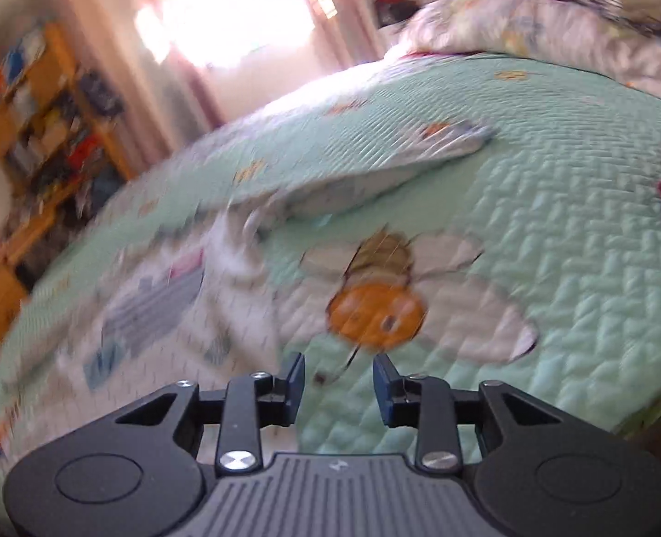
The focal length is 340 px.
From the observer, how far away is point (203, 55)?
215.2cm

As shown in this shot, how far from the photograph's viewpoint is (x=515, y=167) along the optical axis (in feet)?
0.918

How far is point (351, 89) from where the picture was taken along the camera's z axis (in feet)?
3.147

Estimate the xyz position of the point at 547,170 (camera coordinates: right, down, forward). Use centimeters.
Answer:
(19.6, -9.0, 25.6)

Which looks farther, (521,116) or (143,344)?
(521,116)

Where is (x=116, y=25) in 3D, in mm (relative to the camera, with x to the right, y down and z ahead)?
(-1582, -1788, 1647)

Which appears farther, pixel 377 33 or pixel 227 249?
pixel 377 33

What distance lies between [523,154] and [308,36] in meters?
2.490

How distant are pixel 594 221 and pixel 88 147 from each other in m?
2.641

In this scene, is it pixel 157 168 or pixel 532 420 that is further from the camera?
pixel 157 168

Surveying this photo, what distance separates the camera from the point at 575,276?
169 mm

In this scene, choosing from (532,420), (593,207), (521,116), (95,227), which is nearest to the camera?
(532,420)

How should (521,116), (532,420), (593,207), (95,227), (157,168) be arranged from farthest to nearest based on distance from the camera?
(157,168)
(95,227)
(521,116)
(593,207)
(532,420)

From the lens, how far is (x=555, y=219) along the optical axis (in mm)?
209

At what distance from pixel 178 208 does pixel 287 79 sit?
2.091 metres

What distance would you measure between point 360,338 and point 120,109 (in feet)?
8.717

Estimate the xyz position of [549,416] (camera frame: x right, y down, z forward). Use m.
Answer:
(0.051, 0.034, 0.062)

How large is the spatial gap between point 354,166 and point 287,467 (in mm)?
414

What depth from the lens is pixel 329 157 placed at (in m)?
0.498

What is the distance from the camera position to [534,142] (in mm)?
305

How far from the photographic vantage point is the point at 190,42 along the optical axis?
1948 mm

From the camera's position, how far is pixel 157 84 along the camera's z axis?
6.520 ft

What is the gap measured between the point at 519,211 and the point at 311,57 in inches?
100.04
